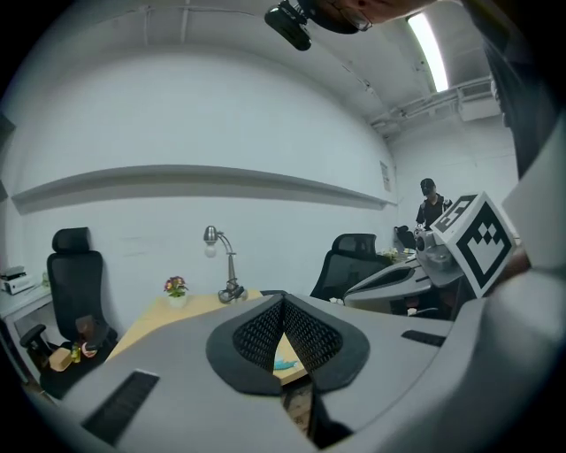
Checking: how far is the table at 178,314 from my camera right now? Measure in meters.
0.43 metres
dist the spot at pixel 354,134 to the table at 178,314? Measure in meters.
2.45 metres
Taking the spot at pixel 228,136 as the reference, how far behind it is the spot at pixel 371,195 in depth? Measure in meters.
0.84 metres
